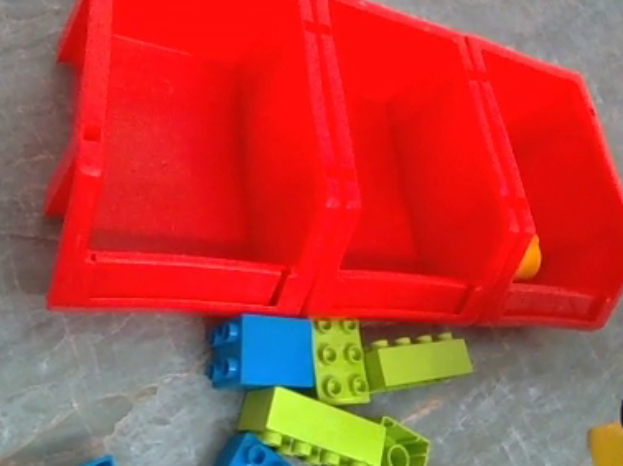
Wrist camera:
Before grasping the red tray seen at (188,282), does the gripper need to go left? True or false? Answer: True
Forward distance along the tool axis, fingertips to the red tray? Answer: About 16.4 cm.
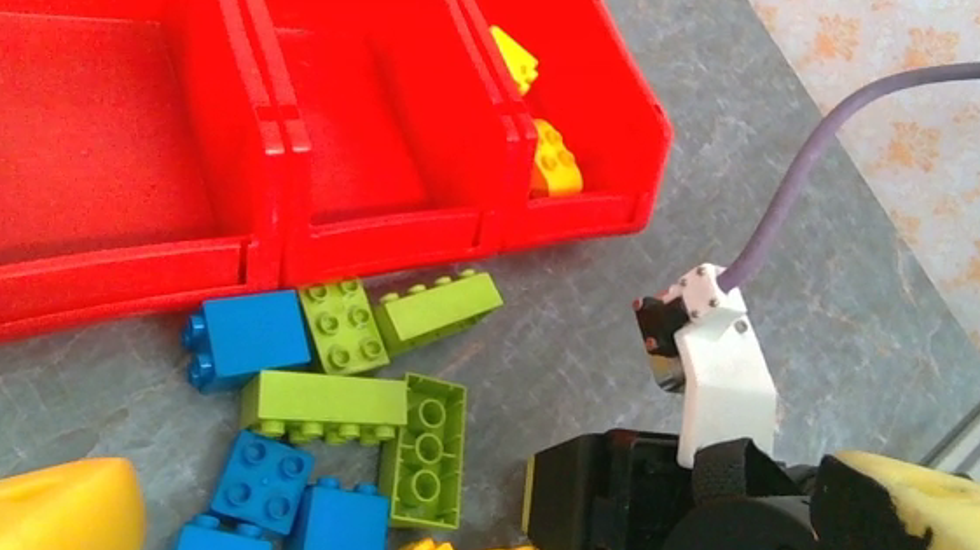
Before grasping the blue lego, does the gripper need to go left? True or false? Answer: True
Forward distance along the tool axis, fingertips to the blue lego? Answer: About 11.0 cm.
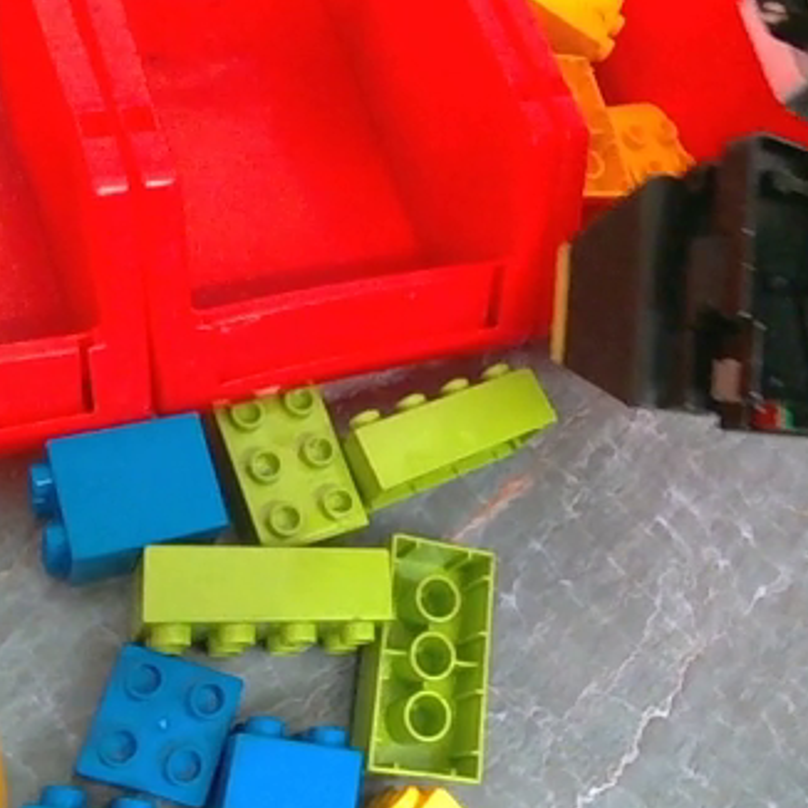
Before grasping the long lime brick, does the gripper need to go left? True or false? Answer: True
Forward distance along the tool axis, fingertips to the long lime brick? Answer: About 12.9 cm.
